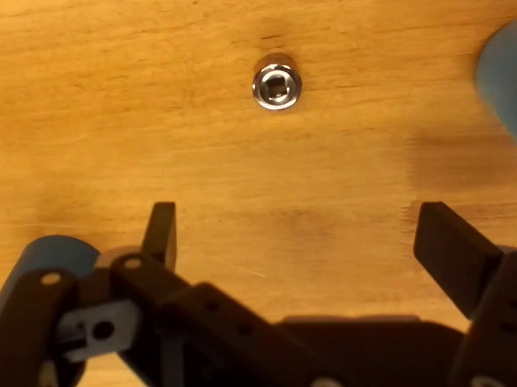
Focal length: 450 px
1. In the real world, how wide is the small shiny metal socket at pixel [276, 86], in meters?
Approx. 0.027m
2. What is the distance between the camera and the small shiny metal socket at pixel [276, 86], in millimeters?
Approx. 256mm
